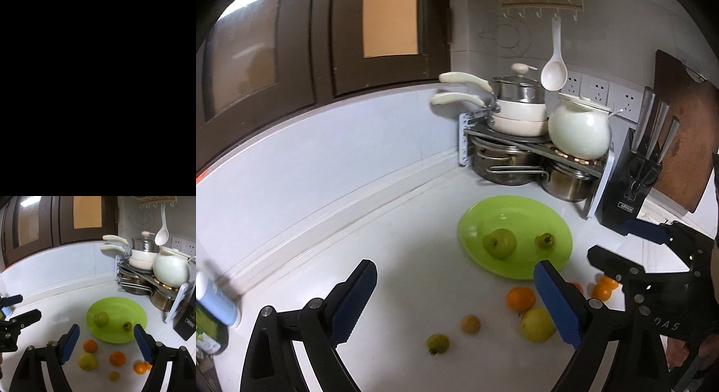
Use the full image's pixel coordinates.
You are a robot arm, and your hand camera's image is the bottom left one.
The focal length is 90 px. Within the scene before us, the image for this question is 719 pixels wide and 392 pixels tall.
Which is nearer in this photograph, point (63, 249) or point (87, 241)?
point (63, 249)

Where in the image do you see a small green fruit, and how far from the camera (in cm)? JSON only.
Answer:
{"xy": [127, 326], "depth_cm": 26.2}

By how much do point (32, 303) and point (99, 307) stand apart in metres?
0.40

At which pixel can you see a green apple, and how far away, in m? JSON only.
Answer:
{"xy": [101, 318], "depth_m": 0.281}

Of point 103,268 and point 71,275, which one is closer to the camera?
point 71,275

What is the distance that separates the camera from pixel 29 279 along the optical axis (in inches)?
16.12

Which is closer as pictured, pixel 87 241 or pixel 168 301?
pixel 168 301

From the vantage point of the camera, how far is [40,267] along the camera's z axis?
406mm

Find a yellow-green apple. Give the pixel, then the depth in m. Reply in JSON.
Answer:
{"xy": [87, 361], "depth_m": 0.171}

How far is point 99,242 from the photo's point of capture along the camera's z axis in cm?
45.1

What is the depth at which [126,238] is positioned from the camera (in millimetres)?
461

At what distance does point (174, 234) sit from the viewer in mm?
273

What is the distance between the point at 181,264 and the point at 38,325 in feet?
1.86

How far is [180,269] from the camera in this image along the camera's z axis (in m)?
0.19

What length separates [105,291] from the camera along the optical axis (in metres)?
0.49

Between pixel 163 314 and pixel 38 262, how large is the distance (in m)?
0.64

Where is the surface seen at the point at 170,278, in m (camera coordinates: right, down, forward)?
(0.225, -0.055, 0.226)

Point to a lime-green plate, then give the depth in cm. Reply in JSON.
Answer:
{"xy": [120, 304], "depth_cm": 38.0}

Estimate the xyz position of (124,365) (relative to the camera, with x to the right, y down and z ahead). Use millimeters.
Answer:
(66, 189, 183)

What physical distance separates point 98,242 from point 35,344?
1.794 ft

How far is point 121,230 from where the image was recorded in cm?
46.2
